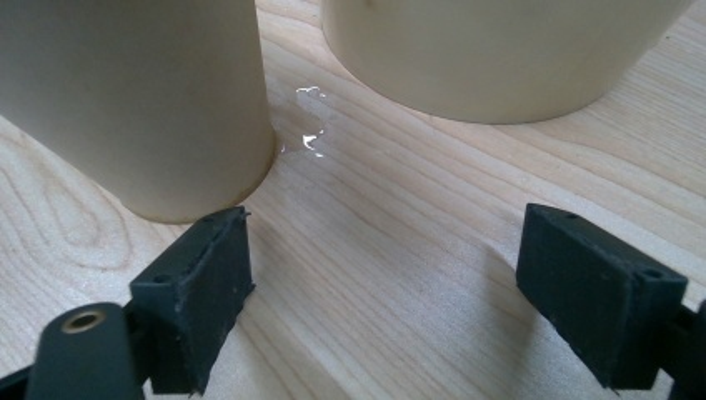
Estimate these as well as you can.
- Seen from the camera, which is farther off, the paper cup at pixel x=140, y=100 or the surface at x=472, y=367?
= surface at x=472, y=367
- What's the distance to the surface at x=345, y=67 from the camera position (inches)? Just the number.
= 5.7
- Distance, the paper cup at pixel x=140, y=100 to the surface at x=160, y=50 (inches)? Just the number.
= 0.4
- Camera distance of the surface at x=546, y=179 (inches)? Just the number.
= 4.7
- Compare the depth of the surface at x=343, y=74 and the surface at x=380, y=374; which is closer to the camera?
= surface at x=380, y=374
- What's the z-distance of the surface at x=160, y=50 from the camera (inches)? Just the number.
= 2.4
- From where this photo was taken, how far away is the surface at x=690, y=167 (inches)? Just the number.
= 4.8
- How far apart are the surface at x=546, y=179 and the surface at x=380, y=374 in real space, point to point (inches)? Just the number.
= 3.2
